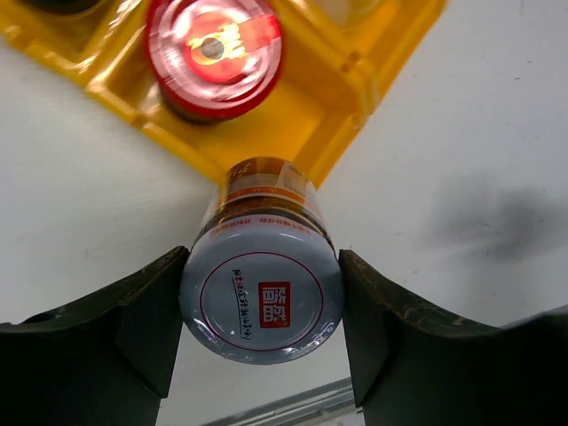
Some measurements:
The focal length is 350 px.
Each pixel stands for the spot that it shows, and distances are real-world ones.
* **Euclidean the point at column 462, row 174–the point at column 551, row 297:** 23.5cm
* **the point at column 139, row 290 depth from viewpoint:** 9.5cm
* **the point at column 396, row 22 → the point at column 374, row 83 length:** 8.5cm
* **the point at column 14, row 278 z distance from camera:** 27.9cm
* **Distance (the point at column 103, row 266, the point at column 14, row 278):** 6.7cm
